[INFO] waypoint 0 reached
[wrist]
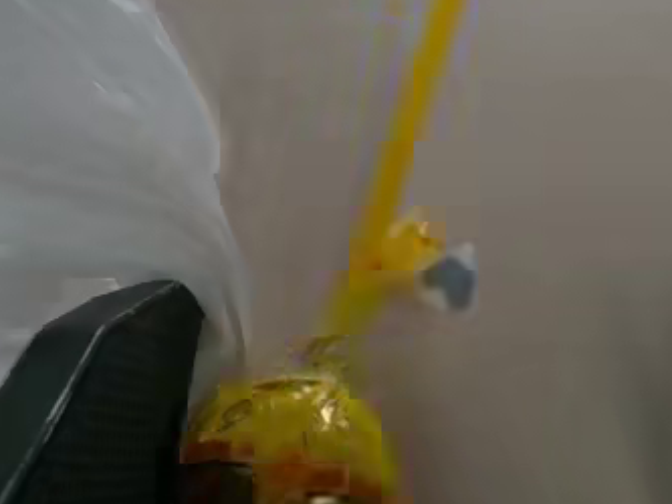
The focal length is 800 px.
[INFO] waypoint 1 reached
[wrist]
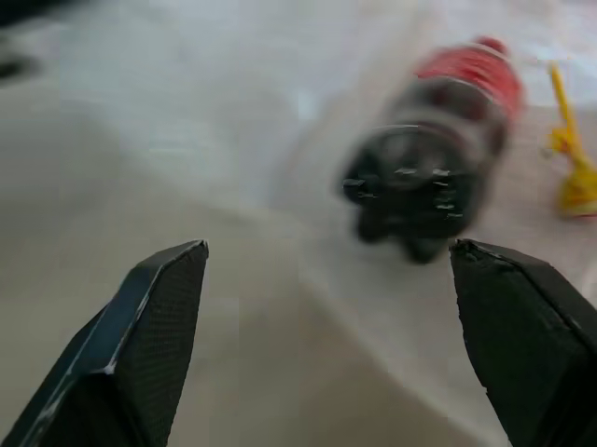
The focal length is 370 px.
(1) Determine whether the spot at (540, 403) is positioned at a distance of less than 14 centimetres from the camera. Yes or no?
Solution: yes
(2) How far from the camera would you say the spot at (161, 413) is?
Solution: That's 6.7 centimetres.
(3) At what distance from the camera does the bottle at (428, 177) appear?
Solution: Roughly 11.3 centimetres.
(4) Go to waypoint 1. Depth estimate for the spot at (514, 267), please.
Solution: Somewhere near 7.2 centimetres.
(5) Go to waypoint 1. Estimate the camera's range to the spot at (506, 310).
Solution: 7.1 centimetres.
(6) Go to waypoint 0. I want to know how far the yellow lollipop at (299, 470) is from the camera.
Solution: It's 8.6 centimetres away.
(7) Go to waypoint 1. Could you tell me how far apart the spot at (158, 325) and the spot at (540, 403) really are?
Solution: I'd say 6.8 centimetres.
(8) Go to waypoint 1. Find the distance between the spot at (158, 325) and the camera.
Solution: About 6.7 centimetres.
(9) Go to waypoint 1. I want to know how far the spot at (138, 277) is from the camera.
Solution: Around 7.0 centimetres.
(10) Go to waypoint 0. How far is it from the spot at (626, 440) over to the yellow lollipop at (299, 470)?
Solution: Straight line: 4.4 centimetres.
